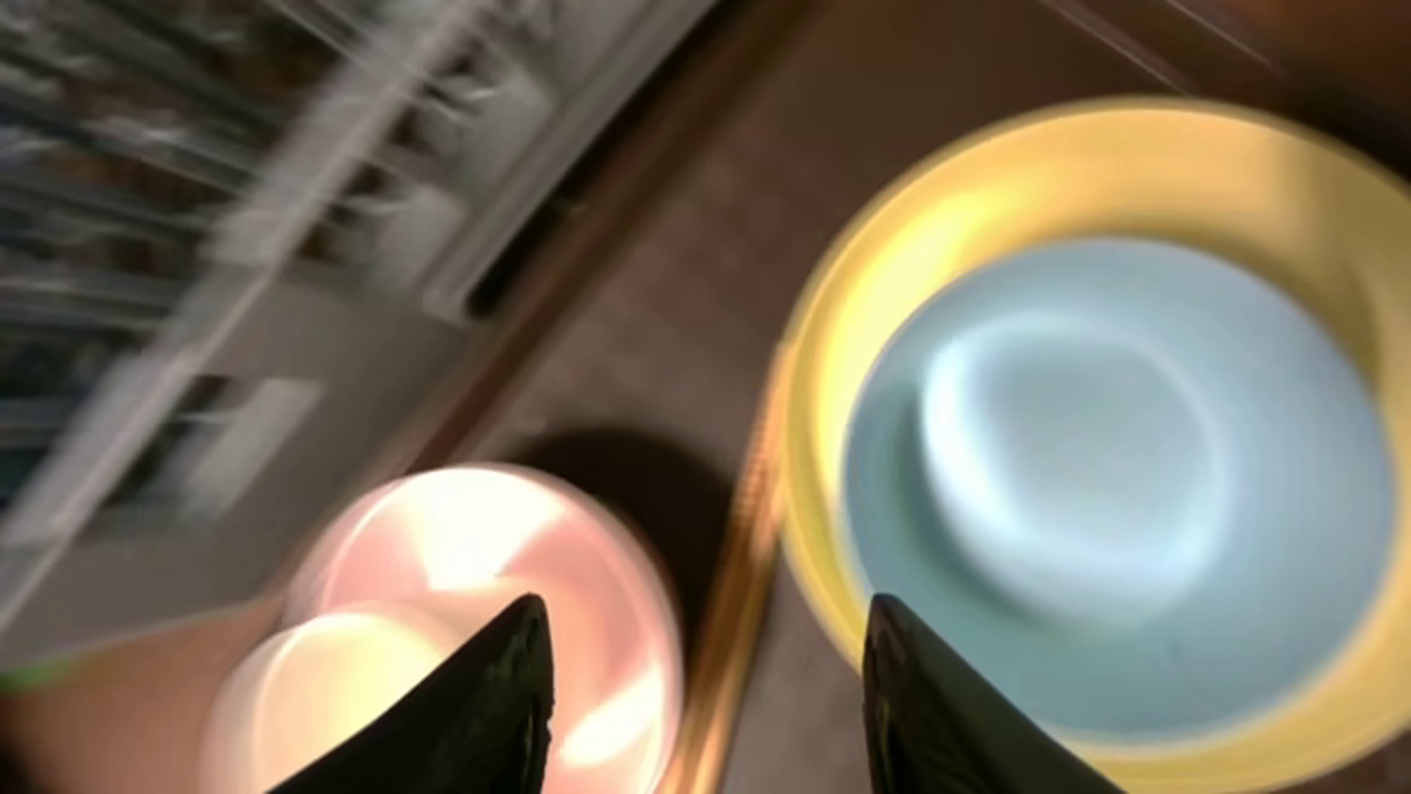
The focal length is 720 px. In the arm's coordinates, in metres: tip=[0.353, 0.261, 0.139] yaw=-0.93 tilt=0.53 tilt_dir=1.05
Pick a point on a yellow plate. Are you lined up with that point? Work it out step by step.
Yellow plate: pixel (1202, 175)
Where the gripper would land: (795, 529)
Gap right in the picture ≈ 0.114 m
Gap up in the picture ≈ 0.101 m
Picture right, in the arm's axes = (cos(yaw), sin(yaw)) = (cos(-0.93), sin(-0.93)) = (0.598, -0.802)
Picture up, in the arm's axes = (-sin(yaw), cos(yaw)) = (0.802, 0.598)
Move = gap right · picture right + gap up · picture up = 0.114 · (0.598, -0.802) + 0.101 · (0.802, 0.598) = (0.149, -0.031) m
New position = tip + move = (0.353, 0.261) + (0.149, -0.031) = (0.502, 0.230) m
Length of the move = √(0.149² + (-0.031)²) = 0.152 m
Lined up (within 0.02 m)? 0.152 ≥ 0.02, so no
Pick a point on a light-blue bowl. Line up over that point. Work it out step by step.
Light-blue bowl: pixel (1118, 492)
Where the gripper would land: (795, 529)
Gap right in the picture ≈ 0.095 m
Gap up in the picture ≈ 0.012 m
Picture right, in the arm's axes = (cos(yaw), sin(yaw)) = (cos(-0.93), sin(-0.93)) = (0.598, -0.802)
Picture up, in the arm's axes = (-sin(yaw), cos(yaw)) = (0.802, 0.598)
Move = gap right · picture right + gap up · picture up = 0.095 · (0.598, -0.802) + 0.012 · (0.802, 0.598) = (0.066, -0.069) m
New position = tip + move = (0.353, 0.261) + (0.066, -0.069) = (0.419, 0.192) m
Length of the move = √(0.066² + (-0.069)²) = 0.095 m
Already lined up (within 0.02 m)? 0.095 ≥ 0.02, so no
